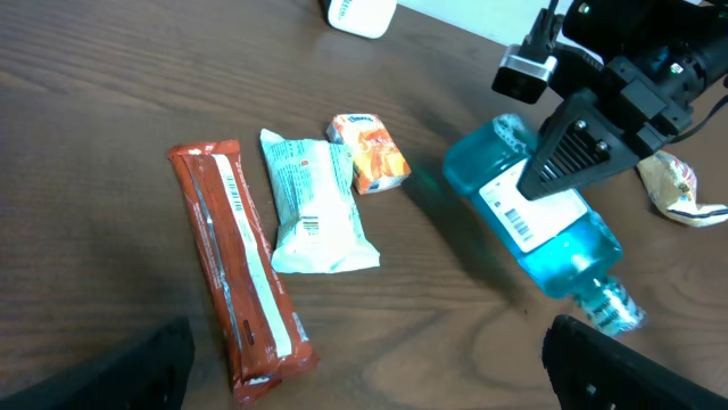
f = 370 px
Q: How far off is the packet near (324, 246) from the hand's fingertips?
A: 0.157 metres
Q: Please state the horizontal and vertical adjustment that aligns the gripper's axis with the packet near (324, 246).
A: 0.027 metres left, 0.062 metres down
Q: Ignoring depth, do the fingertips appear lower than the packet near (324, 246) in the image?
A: yes
